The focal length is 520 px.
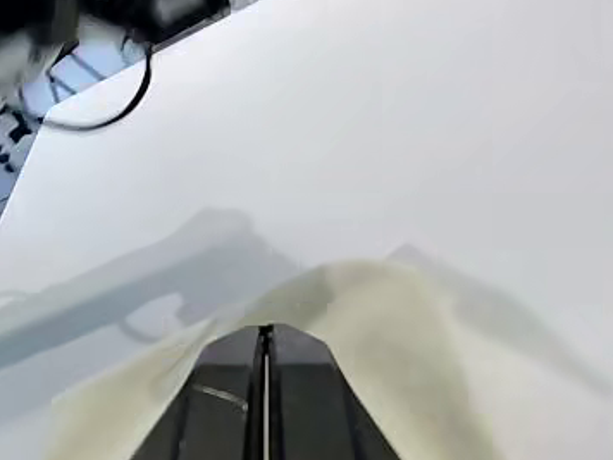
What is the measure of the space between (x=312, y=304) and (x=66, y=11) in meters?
0.175

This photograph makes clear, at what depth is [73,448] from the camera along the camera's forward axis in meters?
0.198

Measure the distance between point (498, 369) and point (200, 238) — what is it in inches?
7.77

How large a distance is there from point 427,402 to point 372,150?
0.614ft

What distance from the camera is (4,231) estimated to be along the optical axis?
44.9 centimetres

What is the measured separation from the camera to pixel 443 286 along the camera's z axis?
0.207 m

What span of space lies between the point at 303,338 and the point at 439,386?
100 mm

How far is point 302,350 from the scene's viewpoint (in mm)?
80

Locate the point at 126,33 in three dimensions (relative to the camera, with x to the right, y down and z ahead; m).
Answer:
(-0.087, -0.093, 0.262)

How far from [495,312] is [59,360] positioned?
21.2 centimetres

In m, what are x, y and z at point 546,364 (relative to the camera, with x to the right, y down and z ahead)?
(0.075, 0.042, 0.164)

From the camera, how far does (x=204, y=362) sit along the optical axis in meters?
0.080

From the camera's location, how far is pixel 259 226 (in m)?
0.299

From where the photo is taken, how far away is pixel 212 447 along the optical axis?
2.42 inches

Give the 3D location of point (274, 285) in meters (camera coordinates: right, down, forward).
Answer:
(-0.015, 0.026, 0.247)

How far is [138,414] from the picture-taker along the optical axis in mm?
202

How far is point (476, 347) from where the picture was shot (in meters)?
0.178
